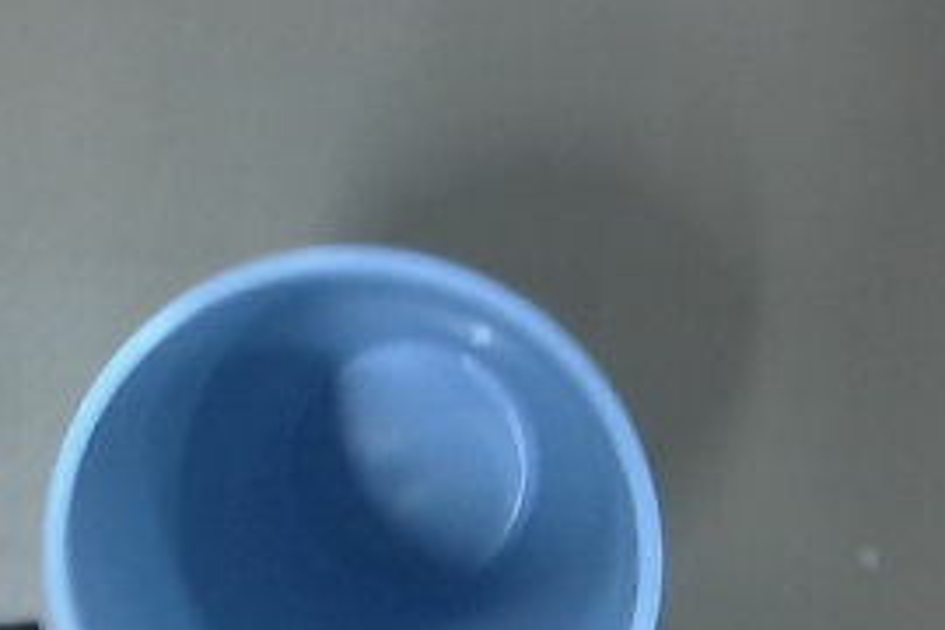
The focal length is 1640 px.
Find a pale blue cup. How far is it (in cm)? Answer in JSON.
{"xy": [358, 540], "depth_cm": 31.1}
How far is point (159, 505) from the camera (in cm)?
24.9
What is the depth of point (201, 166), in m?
0.315
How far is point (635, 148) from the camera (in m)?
0.310
